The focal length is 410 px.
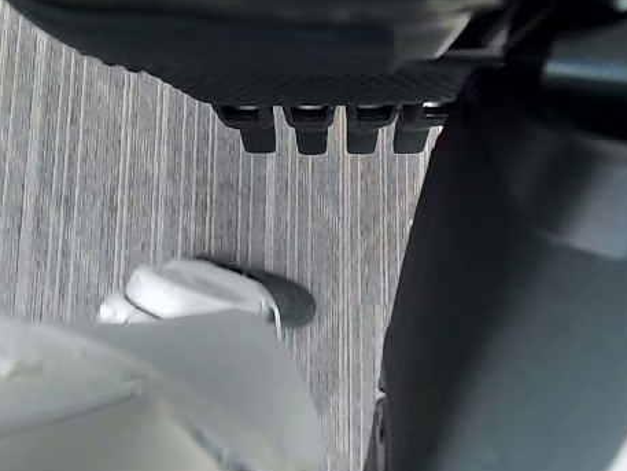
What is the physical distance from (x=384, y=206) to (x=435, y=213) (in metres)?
0.614

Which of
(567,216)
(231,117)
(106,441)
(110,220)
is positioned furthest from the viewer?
(110,220)

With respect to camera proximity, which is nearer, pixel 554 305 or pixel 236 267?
pixel 554 305

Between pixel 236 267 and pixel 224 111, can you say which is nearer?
pixel 224 111

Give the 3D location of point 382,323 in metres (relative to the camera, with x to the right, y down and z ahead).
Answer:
(0.110, 0.139, 0.649)

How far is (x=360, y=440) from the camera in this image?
62.6 centimetres

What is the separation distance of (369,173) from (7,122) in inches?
20.40

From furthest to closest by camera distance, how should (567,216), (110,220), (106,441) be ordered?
(110,220) → (106,441) → (567,216)

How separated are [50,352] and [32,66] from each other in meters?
0.557

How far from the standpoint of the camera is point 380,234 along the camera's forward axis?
661 mm

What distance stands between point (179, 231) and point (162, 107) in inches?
7.24

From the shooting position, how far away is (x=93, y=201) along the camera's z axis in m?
0.577

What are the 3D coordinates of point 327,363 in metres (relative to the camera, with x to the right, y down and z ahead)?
(0.022, 0.193, 0.626)

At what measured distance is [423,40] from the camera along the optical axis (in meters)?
0.054

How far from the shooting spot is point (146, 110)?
1.970 ft

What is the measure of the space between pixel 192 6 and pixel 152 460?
0.320 feet

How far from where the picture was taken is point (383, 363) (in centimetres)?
8.2

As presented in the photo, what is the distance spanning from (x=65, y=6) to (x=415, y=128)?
0.089 meters

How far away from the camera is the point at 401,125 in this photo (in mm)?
120

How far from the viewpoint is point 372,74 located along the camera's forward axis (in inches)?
2.49

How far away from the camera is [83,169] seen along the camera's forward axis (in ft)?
1.891

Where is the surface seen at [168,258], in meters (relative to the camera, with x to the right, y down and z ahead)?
(-0.206, 0.033, 0.590)

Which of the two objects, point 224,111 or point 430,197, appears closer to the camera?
point 430,197
